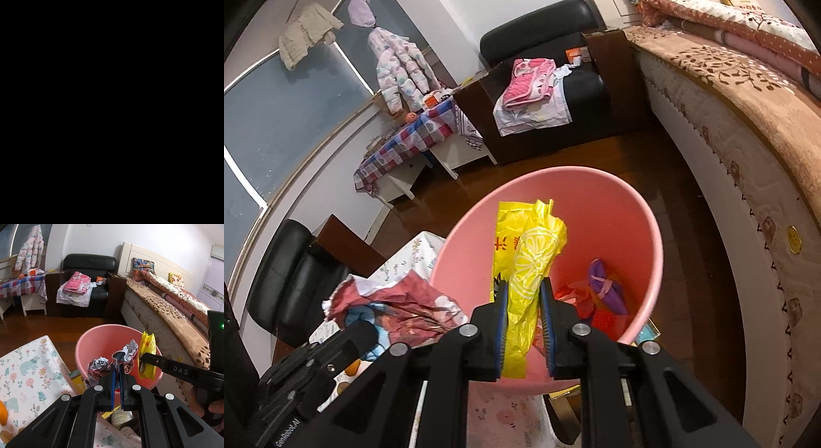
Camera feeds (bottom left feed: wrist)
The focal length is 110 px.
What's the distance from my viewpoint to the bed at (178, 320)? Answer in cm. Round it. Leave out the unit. 56
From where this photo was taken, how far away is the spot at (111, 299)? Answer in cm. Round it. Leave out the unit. 117
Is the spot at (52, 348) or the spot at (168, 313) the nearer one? spot at (52, 348)
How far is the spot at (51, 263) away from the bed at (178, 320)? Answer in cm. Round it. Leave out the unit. 186
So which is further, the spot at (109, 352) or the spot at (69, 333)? spot at (69, 333)
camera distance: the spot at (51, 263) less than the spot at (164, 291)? No
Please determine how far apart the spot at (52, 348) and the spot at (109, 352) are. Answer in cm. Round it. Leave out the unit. 20
